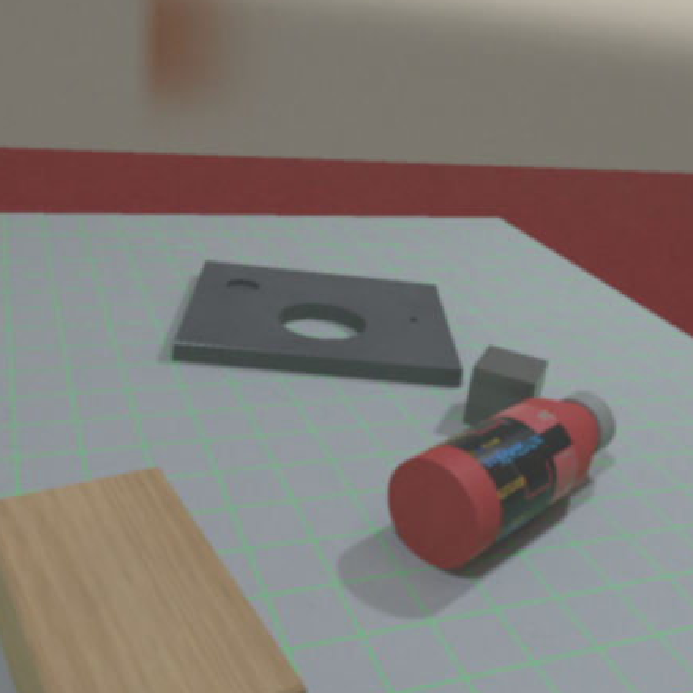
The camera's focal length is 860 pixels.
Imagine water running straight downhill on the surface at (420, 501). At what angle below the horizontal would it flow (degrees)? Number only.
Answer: 90
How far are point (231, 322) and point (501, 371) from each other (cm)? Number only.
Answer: 16.1
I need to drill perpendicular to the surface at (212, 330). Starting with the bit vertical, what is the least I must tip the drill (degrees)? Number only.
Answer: 0
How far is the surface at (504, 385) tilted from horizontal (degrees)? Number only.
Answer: 89
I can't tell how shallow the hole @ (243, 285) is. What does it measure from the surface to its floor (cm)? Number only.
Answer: 0.4
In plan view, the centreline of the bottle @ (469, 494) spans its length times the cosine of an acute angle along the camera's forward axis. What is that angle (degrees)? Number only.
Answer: 41
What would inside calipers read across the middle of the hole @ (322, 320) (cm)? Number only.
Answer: 5.3
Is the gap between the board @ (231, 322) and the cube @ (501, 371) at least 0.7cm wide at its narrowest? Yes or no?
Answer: Yes
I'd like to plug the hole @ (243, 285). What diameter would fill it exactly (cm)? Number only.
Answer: 2.1
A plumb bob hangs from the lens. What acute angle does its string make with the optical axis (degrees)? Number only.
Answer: 65
